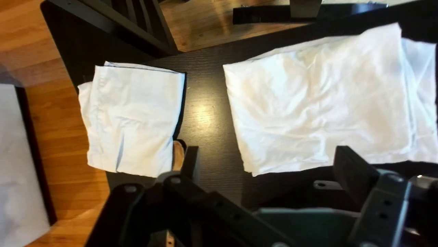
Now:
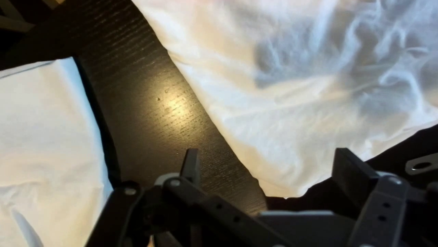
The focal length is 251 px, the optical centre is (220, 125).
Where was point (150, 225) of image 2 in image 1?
on the gripper
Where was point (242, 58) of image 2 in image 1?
[257, 104]
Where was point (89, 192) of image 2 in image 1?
[162, 135]
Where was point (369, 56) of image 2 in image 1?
[308, 124]
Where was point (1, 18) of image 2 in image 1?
[150, 36]
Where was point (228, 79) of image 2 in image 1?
[248, 110]
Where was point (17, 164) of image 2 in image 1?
[136, 109]
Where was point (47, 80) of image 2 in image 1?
[170, 79]
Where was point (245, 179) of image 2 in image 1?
[237, 161]
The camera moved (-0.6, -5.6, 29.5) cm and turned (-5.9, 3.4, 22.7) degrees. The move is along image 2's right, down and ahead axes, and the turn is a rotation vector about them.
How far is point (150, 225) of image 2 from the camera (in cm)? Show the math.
Same point in image 1: it moves with the camera, so can't triangulate
Depth: about 11.3 cm
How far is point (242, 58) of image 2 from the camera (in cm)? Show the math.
Same point in image 1: (257, 104)
Lens distortion: small
With the camera's turn undone = (257, 104) rotated by (5.9, -3.4, -22.7) degrees = (227, 69)
Shift in x = 227 - 242 = -15 px
Pixels from centre = 227 - 220 = 7 px
Depth = (focal length * move right - pixels from centre * move ahead) / shift = (251 * (-0.6) - 7 * 29.5) / (-15) = (-150.6 - 206.5) / (-15) = -357.1 / (-15) = 23.8 cm
